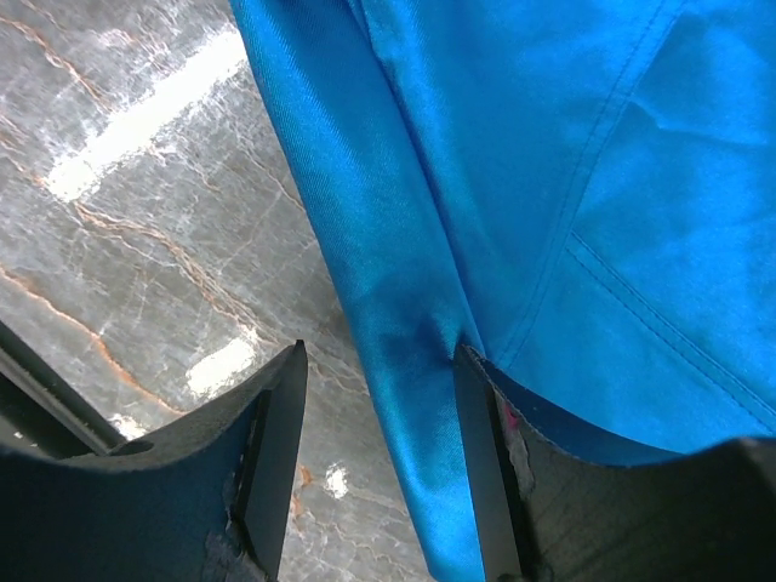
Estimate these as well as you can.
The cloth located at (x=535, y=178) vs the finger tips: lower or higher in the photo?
higher
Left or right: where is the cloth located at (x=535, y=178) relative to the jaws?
right
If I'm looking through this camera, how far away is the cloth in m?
0.146
